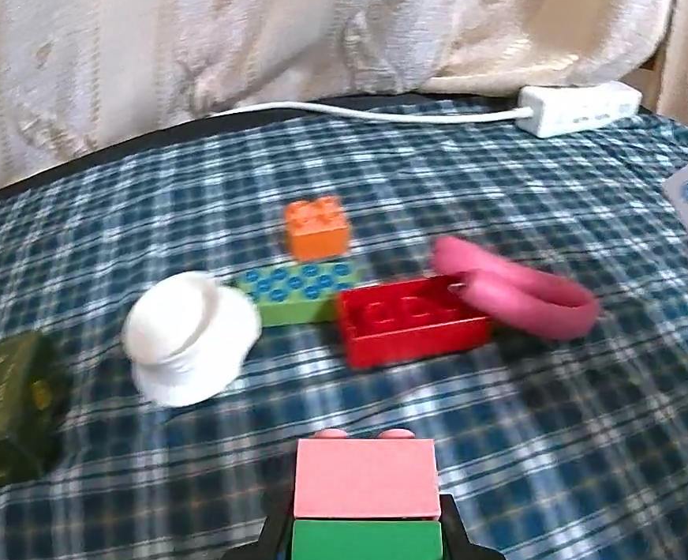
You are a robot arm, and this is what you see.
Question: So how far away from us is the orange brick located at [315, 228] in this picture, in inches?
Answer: It's 10.6 inches away.

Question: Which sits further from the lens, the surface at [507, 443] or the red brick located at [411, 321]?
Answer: It would be the red brick located at [411, 321].

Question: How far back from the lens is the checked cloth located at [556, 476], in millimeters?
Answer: Its depth is about 167 millimeters.

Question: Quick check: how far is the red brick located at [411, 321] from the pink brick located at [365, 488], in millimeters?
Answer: Roughly 118 millimeters.

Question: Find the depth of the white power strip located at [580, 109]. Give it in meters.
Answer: Roughly 0.425 meters.

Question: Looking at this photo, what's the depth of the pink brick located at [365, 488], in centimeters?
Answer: Depth: 9.8 centimeters.

